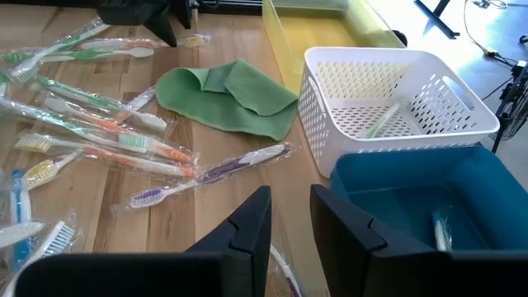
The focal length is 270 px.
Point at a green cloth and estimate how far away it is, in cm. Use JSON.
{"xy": [226, 96], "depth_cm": 36.3}
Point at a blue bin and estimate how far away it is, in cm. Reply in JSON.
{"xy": [402, 185], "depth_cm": 31.1}
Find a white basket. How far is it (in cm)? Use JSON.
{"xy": [358, 78], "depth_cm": 36.7}
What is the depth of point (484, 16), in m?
2.90
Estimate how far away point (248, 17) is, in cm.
51.2
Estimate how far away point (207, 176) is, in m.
0.29
